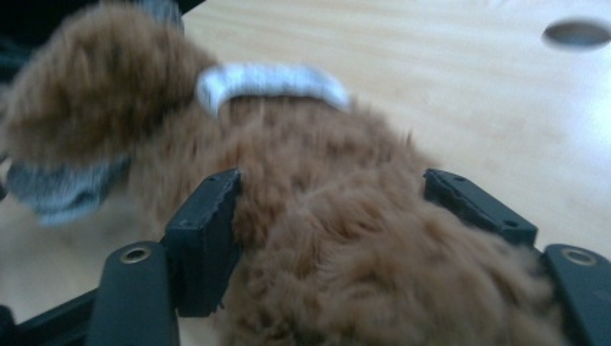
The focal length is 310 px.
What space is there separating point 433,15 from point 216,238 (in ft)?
1.25

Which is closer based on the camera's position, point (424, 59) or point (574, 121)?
point (574, 121)

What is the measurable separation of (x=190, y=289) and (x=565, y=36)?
1.210 ft

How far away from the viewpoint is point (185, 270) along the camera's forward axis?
0.07m

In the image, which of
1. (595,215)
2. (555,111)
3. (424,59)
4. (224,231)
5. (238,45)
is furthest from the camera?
(238,45)

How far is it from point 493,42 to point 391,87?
0.11 m

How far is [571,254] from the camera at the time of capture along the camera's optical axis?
0.07 meters

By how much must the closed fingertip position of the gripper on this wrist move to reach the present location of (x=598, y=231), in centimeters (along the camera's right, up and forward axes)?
(15.6, -2.6, 6.3)

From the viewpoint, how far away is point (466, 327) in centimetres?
5.5

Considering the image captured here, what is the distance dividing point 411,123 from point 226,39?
0.31 meters

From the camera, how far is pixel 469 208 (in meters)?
0.08

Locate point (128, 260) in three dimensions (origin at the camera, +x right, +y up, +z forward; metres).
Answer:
(-0.037, -0.018, 0.065)

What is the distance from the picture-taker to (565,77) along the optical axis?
0.826 ft

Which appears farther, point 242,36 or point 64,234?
point 242,36

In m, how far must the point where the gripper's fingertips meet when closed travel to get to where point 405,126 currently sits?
0.17

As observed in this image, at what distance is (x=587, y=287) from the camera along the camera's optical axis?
5.6cm

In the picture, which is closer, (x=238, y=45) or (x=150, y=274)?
(x=150, y=274)

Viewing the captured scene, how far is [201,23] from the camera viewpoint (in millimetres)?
505

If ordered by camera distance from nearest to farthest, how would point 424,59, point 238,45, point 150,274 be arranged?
point 150,274
point 424,59
point 238,45

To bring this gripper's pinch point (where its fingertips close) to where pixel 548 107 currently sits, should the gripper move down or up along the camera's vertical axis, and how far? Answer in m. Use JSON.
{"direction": "up", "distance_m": 0.056}

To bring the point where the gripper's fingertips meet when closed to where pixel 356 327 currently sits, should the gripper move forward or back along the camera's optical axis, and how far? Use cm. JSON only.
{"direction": "back", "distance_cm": 5.3}

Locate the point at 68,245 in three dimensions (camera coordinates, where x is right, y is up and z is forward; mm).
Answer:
(-201, -62, 264)

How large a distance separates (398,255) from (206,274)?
1.69 inches

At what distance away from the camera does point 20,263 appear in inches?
10.42

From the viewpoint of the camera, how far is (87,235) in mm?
267

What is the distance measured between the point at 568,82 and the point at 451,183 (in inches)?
9.51

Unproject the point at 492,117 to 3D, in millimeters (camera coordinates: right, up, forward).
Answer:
(146, 43, 243)
